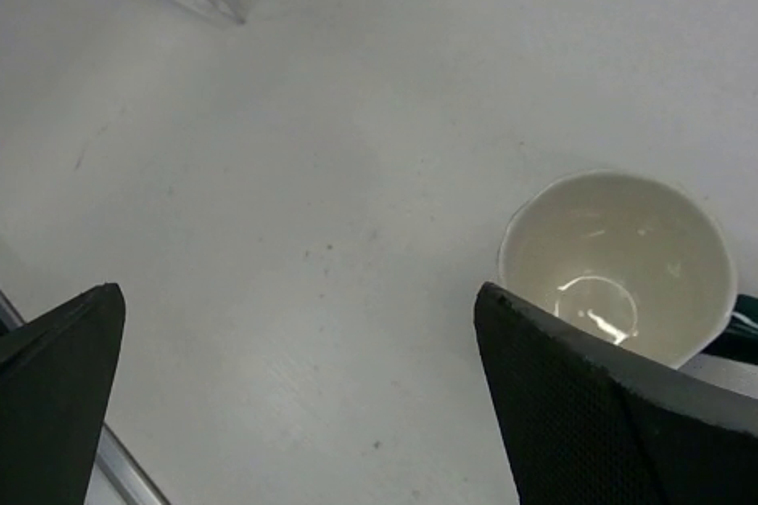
(1) How far is the mug beyond where the jaws currently end, along the gripper axis?
Solution: Roughly 72 millimeters.
(2) Relative to where the hand is now, is the mug left or right?
Solution: Right.
